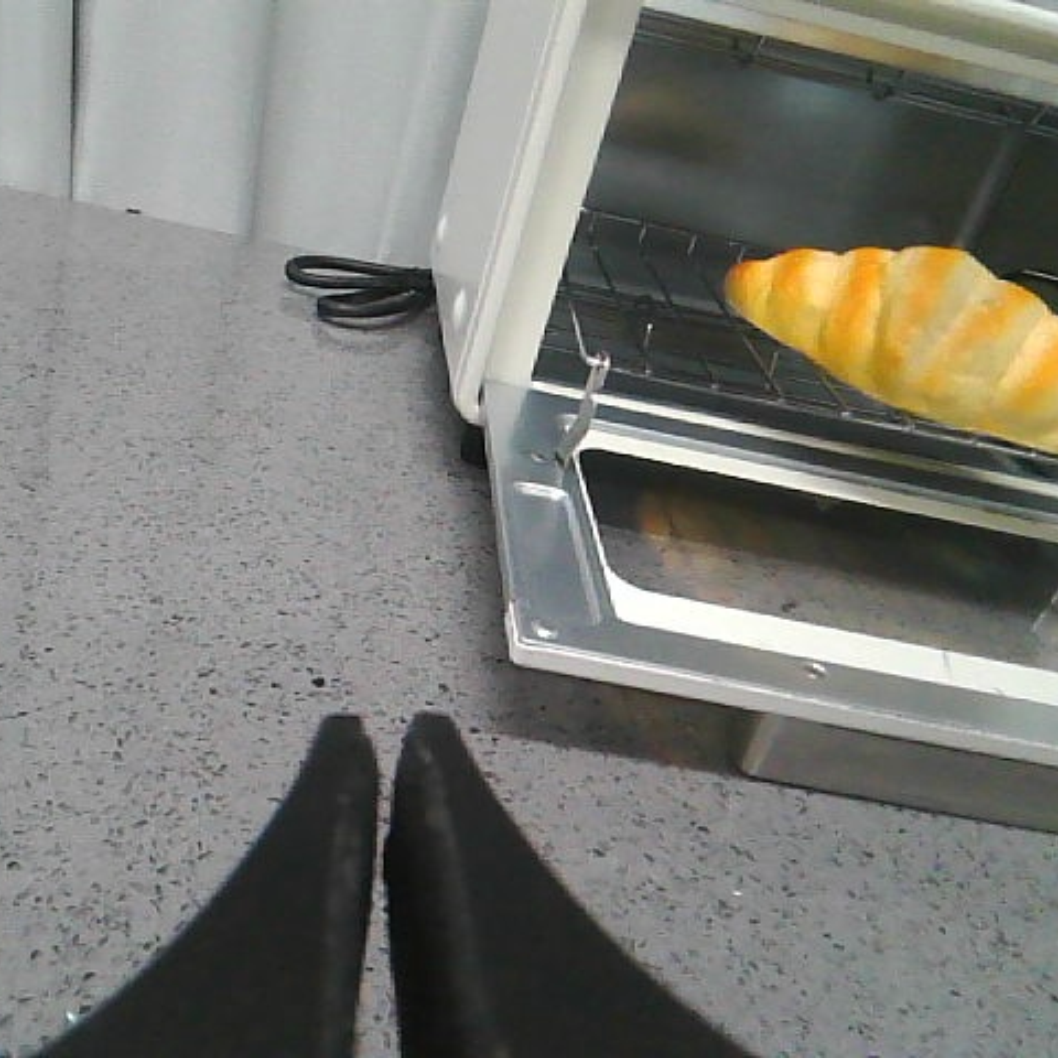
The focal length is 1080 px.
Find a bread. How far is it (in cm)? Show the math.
Location: (915, 325)
Edges: (899, 406), (947, 250)
Apparent size = sqrt((947 - 899)^2 + (406 - 250)^2) = 163 px
Real size ≈ 5.7 cm
Depth = focal length * real size / apparent size = 1080 * 5.7 / 163 = 37.8 cm
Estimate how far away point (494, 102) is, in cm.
45.3
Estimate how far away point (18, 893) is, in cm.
22.7
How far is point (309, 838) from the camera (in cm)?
8.5
